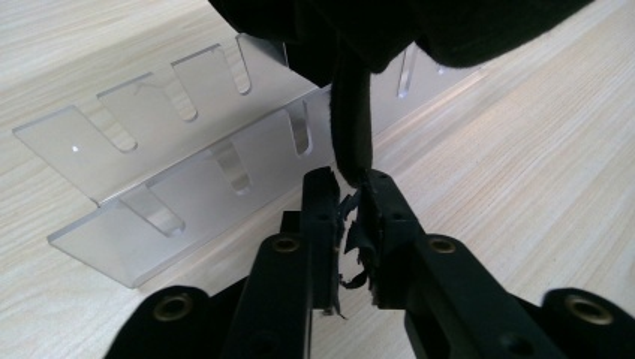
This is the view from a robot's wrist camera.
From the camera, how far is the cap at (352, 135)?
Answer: 96 millimeters
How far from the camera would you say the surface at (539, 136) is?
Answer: 228 millimeters
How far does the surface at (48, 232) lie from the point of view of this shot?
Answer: 194 millimeters
